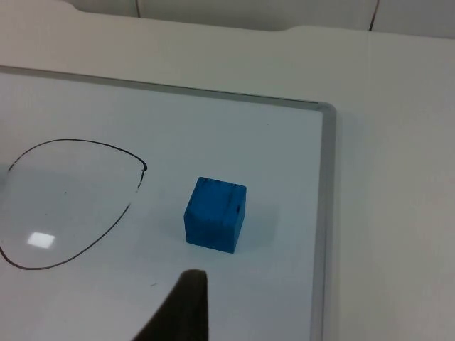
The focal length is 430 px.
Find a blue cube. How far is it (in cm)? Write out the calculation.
Pixel: (215, 215)
Opposite edges: (206, 247), (223, 181)
Size in pixels = √((223 - 206)² + (247 - 181)²) = 68 px
True size ≈ 6.7 cm
Depth = focal length · true size / size in pixels = 430 · 6.7 / 68 = 42.4 cm
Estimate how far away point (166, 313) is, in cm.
9.2
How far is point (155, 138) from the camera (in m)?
0.53
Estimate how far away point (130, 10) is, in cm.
75.2
